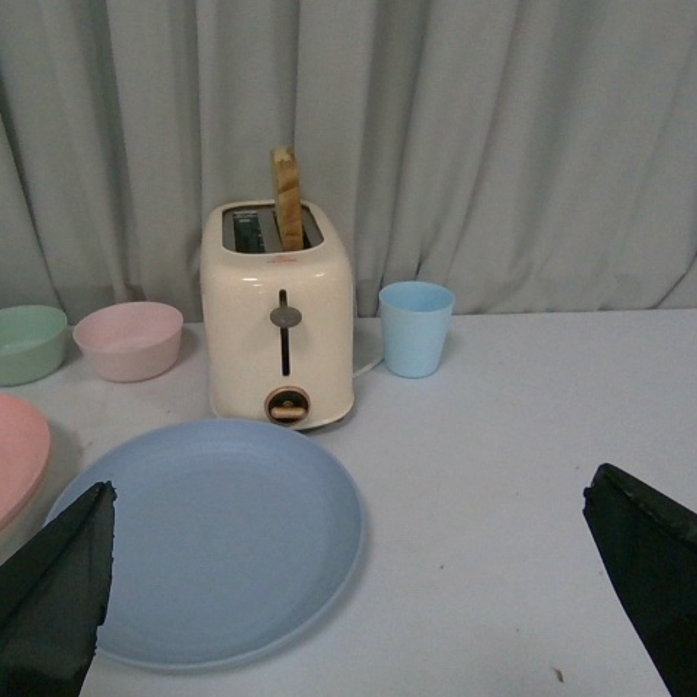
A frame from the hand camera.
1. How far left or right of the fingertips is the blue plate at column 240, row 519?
4.0cm left, roughly.
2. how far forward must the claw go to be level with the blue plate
Approx. 24.4cm.
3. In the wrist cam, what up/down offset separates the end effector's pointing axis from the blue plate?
Jog 25.9cm down.
